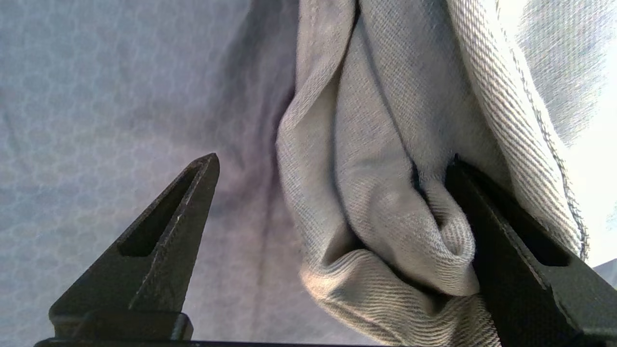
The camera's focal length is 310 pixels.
Query: What's the z-distance of pixel (221, 198) from the camera?
Options: 29.2 cm | 14.4 cm
Result: 14.4 cm
Query: What's the range from the camera to pixel (123, 76)?
Options: 12.2 cm | 6.3 cm
Result: 12.2 cm
Query: Range to pixel (269, 113)?
Options: 1.8 cm | 7.2 cm | 3.6 cm | 14.5 cm
Result: 14.5 cm
Query: How far does pixel (20, 157) lie from the point of view of this shot?
Options: 3.5 cm | 11.6 cm | 6.3 cm
Result: 11.6 cm
Query: What depth does the camera see pixel (66, 248) at?
Options: 12.7 cm | 7.2 cm
Result: 12.7 cm
Query: nearer the camera? pixel (279, 196) or pixel (110, 75)
Options: pixel (110, 75) | pixel (279, 196)
Result: pixel (110, 75)
